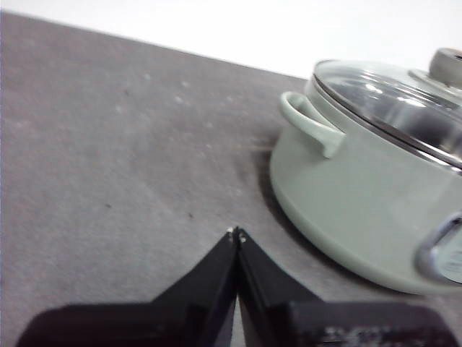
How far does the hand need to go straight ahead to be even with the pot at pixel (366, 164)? 4.8 inches
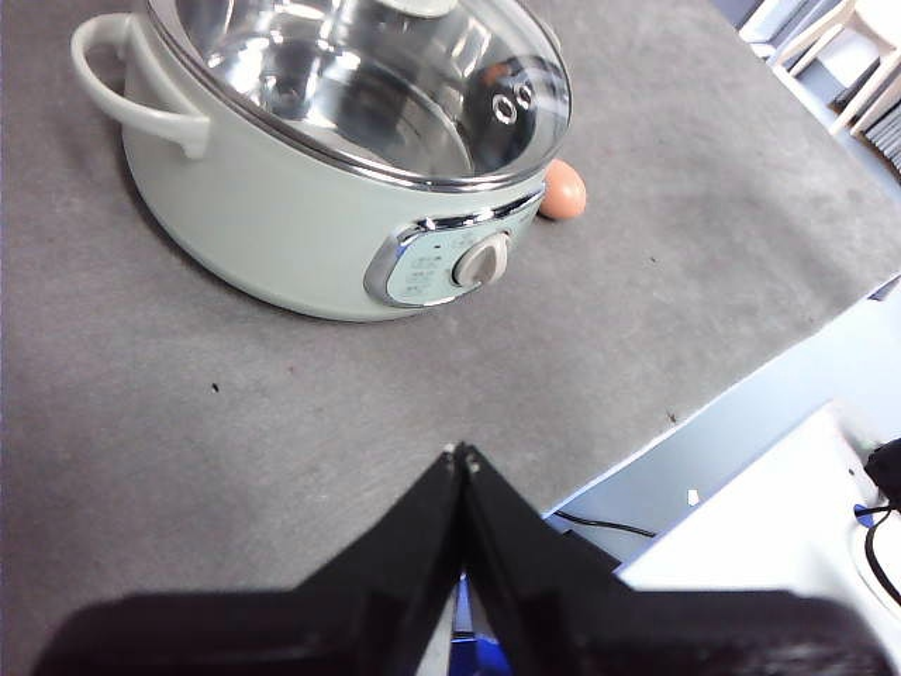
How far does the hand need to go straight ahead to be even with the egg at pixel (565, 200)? 16.7 inches
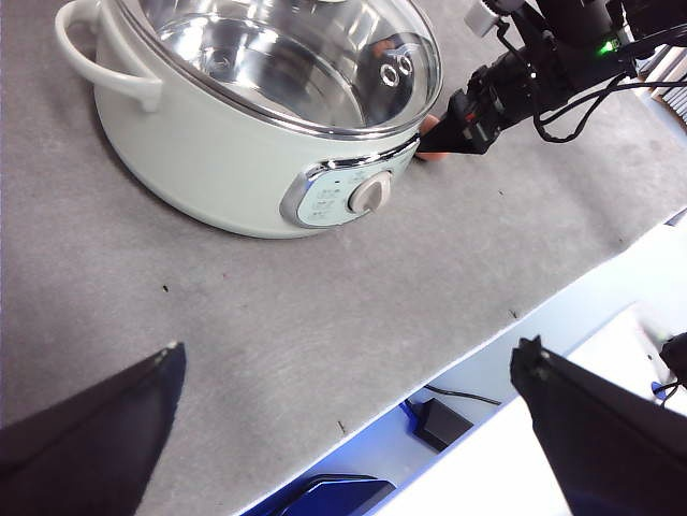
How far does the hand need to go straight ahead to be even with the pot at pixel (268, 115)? 6.9 inches
